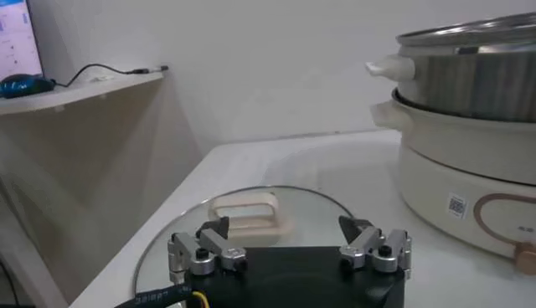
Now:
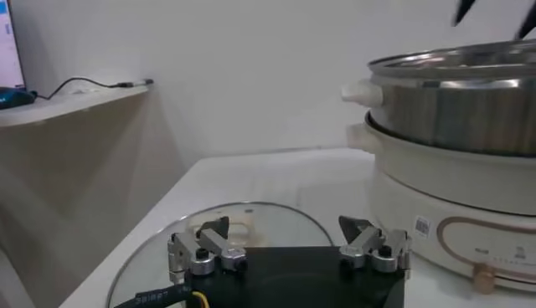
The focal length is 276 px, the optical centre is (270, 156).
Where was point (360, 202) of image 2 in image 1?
[384, 184]
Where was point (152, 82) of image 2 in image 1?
[166, 68]
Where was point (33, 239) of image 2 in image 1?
[56, 227]
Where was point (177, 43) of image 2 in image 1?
[192, 28]
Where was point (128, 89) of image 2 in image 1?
[144, 75]
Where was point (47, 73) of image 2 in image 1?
[64, 62]
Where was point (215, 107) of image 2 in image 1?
[231, 92]
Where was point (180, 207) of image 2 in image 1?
[199, 191]
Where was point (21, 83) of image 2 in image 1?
[40, 72]
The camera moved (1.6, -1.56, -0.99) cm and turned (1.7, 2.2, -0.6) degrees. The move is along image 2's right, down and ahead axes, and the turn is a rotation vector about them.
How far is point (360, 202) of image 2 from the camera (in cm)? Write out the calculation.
Match in image 1: (384, 184)
Lens distortion: small
Corrected for the turn = (384, 184) rotated by (-1.7, -2.2, 0.6) degrees = (372, 193)
Parallax in x = 372 − 360 = 12 px
Pixels from centre = 372 − 270 = 102 px
Depth = (focal length × move right − pixels from centre × move ahead) / parallax = (276 × 1.6 − 102 × (-0.99)) / 12 = (441.6 − (-100.98)) / 12 = 542.58 / 12 = 45.2 cm
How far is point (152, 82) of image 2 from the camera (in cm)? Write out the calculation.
Match in image 1: (166, 68)
Lens distortion: small
Corrected for the turn = (166, 68) rotated by (-1.7, -2.2, 0.6) degrees = (156, 75)
Parallax in y = 75 − 82 = -7 px, too small to triangulate
Depth by eye ≈ 70.4 cm
